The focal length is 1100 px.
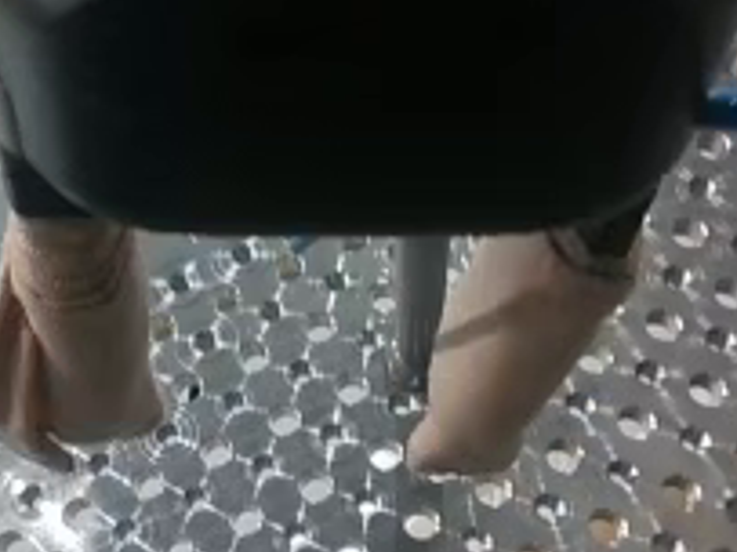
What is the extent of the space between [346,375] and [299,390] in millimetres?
13

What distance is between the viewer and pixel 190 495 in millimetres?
284

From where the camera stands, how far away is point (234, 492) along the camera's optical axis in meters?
0.284

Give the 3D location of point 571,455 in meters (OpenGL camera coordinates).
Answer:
(0.051, -0.046, -0.286)

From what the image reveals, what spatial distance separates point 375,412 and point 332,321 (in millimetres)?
29

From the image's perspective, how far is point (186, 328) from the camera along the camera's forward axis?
0.304 meters

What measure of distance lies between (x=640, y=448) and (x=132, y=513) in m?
0.131

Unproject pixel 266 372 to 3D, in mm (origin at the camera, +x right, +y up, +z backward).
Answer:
(-27, -26, -298)

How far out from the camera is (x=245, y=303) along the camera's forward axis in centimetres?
30.7

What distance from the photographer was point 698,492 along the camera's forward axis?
11.06 inches

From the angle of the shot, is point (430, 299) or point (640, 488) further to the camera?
point (640, 488)

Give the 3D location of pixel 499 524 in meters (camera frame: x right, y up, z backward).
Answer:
(0.032, -0.062, -0.278)

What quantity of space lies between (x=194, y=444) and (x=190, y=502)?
0.62 inches

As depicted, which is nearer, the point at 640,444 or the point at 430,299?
the point at 430,299

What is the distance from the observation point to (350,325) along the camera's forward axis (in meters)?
0.303

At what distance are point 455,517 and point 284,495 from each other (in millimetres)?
44

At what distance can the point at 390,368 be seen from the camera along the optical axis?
0.973 feet

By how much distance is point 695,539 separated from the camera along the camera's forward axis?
27.6cm

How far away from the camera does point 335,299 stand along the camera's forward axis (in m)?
0.306

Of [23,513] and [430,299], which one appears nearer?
[430,299]

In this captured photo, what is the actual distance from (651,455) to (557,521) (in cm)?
2.9
